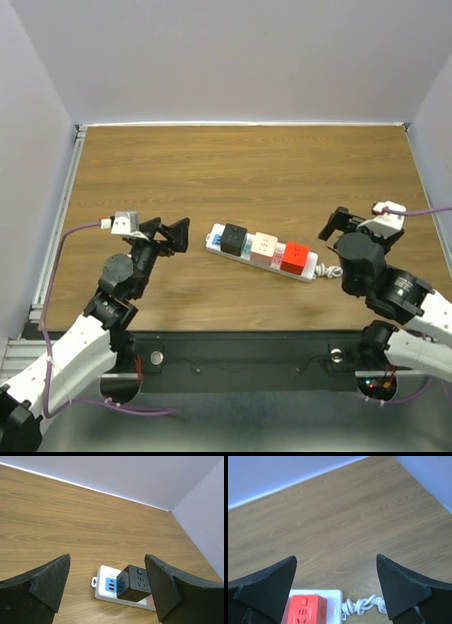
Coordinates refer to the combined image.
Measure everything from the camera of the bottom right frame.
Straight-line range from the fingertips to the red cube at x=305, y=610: 16.8 cm.
